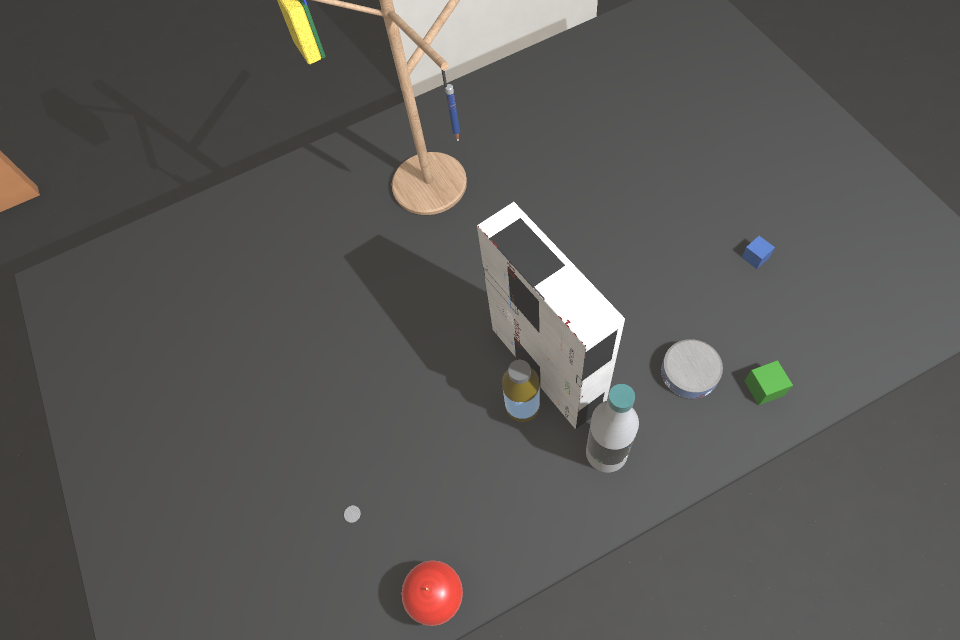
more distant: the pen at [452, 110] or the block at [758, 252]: the block
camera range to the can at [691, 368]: 40 inches
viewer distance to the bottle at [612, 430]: 34 inches
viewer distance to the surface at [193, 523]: 40 inches
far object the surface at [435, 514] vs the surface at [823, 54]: the surface at [823, 54]
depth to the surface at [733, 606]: 61 inches
